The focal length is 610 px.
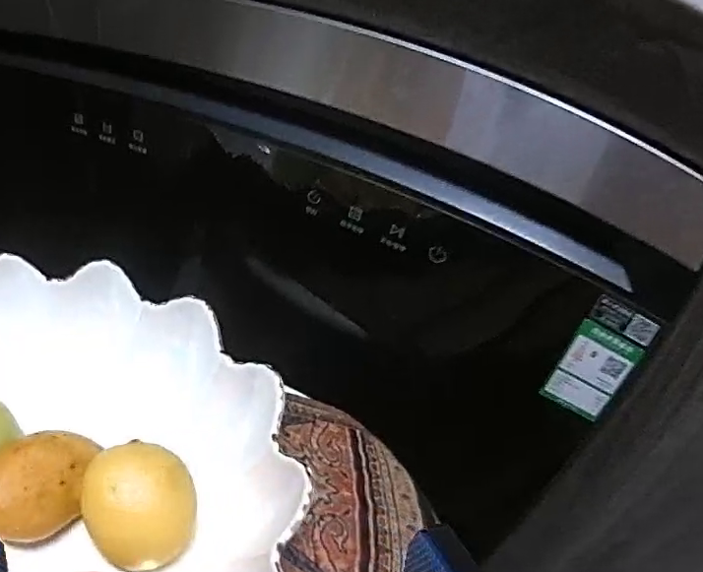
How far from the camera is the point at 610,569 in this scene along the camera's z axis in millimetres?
440

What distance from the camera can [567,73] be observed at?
0.941 feet

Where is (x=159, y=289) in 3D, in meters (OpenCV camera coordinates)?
(-0.154, 0.002, 0.476)

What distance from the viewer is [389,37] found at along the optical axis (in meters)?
0.310

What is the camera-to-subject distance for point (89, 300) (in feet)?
1.091

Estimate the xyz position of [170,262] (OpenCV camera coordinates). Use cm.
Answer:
(-13.8, -1.9, 45.5)

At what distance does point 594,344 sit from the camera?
354 millimetres

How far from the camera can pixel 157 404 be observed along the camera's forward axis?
0.325 m

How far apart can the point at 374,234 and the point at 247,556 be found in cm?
20.7

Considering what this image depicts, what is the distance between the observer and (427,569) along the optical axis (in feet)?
0.338

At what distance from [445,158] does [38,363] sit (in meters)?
0.266

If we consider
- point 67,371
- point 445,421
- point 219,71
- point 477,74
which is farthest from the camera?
point 445,421

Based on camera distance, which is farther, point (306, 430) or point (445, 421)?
point (445, 421)

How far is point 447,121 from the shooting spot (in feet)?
1.061

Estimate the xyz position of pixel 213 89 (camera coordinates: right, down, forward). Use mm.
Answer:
(-83, -128, 369)

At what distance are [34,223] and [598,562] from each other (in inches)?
22.43

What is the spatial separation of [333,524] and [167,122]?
277 mm

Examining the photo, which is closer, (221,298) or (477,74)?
(477,74)

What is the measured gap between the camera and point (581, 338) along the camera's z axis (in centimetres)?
35.7

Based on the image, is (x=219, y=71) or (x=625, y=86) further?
(x=219, y=71)

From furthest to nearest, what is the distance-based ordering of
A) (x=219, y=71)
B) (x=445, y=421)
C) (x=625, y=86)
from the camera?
(x=445, y=421)
(x=219, y=71)
(x=625, y=86)

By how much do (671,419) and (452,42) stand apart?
0.871ft

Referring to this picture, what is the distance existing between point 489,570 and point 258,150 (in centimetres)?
40.4
